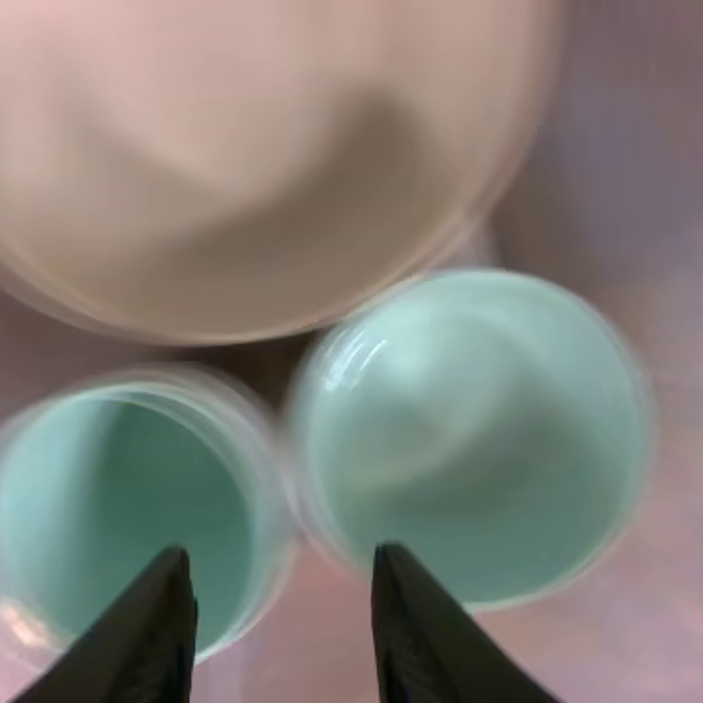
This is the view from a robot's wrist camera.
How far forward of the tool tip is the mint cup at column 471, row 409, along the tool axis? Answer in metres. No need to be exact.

0.16m

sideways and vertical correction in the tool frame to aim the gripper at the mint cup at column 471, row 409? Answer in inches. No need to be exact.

Right: 3in, down: 3in

